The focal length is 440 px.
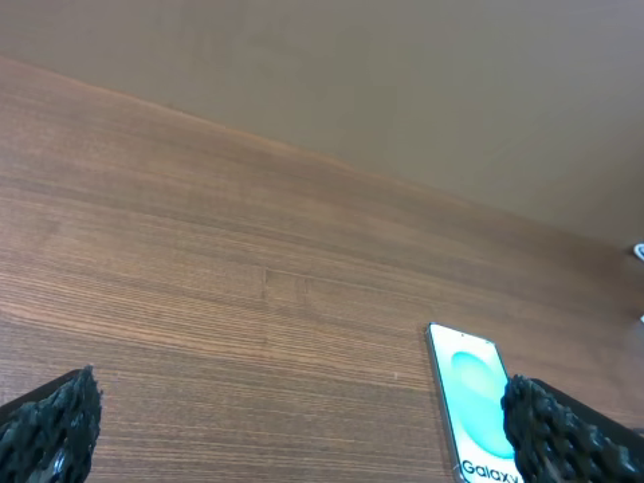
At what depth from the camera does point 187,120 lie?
0.558 meters

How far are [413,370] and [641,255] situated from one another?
71.5 centimetres

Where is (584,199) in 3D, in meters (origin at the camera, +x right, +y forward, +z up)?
(0.443, 0.741, 0.071)

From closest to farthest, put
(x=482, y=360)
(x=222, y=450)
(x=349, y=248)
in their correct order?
(x=222, y=450), (x=482, y=360), (x=349, y=248)

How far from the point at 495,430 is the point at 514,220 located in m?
0.473

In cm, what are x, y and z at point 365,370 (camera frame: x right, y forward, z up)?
(3.2, 32.6, -9.7)

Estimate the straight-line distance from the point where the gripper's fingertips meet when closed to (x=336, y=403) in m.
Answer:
0.211

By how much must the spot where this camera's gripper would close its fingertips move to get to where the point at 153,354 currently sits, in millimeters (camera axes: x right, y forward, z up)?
(-102, 172, -37)

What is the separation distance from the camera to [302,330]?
33.4 cm

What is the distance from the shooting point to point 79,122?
45.3 cm

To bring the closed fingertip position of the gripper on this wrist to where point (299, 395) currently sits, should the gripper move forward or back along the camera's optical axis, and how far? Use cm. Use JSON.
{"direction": "forward", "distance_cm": 19.1}

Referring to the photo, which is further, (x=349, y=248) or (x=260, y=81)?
(x=260, y=81)

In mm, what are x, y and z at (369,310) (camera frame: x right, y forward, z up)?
(42, 386, -61)

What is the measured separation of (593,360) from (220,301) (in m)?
0.399

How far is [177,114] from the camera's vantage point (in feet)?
1.832

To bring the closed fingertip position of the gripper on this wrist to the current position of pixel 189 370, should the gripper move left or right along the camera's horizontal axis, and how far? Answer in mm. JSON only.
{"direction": "left", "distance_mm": 79}

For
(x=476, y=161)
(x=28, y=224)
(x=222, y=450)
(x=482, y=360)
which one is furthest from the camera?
(x=476, y=161)

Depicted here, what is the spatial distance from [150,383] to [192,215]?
183mm

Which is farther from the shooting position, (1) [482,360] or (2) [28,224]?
(1) [482,360]

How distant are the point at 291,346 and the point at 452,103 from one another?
448 mm

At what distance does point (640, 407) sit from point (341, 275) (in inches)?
12.67

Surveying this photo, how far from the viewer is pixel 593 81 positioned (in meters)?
0.615

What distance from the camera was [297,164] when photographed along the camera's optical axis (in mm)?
575

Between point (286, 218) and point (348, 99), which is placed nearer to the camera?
point (286, 218)

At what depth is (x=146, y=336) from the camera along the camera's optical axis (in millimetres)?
276

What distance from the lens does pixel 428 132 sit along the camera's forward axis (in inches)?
24.88

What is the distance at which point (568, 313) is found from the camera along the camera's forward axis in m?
0.530
